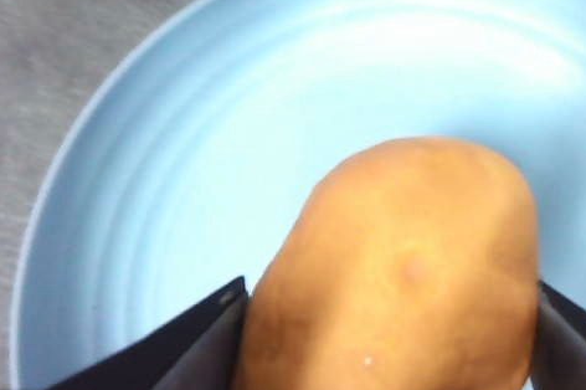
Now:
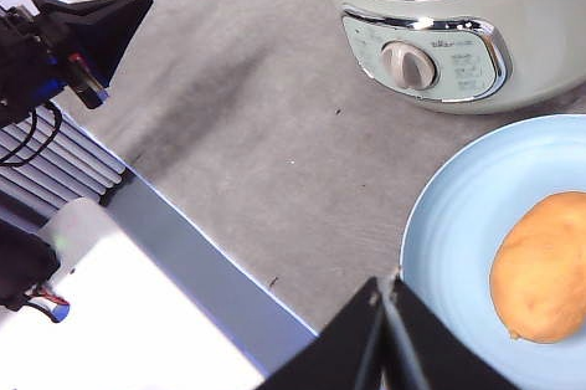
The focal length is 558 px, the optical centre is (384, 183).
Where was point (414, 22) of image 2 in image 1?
out of view
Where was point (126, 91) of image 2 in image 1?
out of view
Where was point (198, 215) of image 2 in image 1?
out of view
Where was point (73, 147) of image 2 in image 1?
out of view
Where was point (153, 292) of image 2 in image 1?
out of view
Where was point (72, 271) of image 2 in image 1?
out of view
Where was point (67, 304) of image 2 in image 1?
out of view
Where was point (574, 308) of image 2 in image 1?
out of view
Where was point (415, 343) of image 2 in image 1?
on the gripper
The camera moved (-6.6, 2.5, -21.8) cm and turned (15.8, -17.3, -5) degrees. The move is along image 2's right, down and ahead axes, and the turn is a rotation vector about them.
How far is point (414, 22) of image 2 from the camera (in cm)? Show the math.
In image 1: out of view, so can't triangulate
Depth by eye ≈ 34.3 cm
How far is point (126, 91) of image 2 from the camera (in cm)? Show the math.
In image 1: out of view, so can't triangulate
Depth by eye ≈ 60.6 cm
